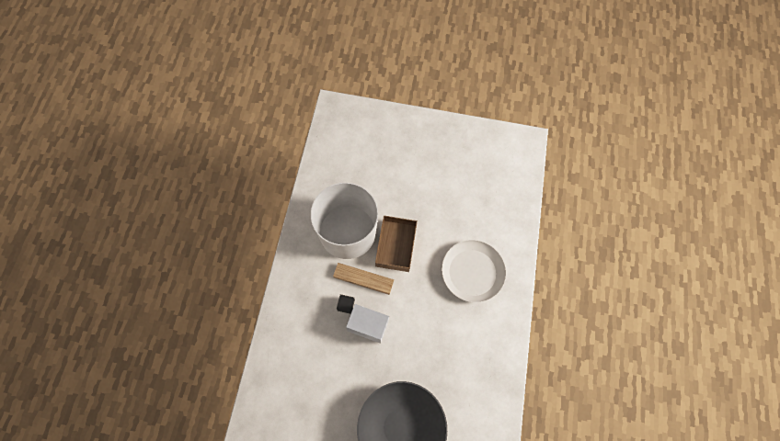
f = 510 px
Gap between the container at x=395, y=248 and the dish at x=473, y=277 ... 2.7 inches
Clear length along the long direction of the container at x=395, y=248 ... 4.2 inches
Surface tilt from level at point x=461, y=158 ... 0 degrees
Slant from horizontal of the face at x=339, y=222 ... 0 degrees
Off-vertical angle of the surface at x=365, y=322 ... 90 degrees
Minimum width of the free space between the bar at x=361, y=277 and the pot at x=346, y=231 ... 0.5 inches
